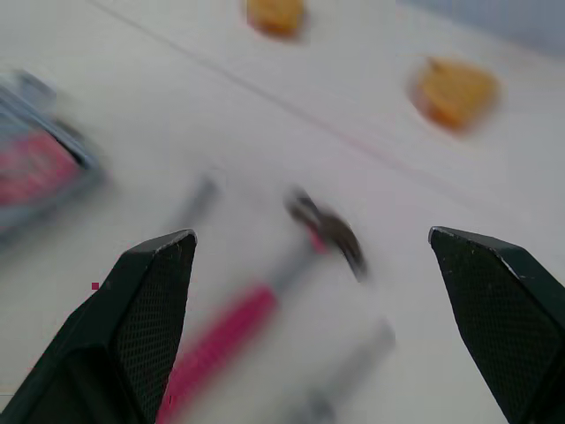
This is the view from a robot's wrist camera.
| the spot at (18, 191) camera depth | 22.2cm |
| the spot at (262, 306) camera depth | 20.4cm |
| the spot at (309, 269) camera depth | 22.5cm |
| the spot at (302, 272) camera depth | 22.3cm |
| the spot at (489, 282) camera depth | 7.4cm |
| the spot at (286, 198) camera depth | 26.0cm |
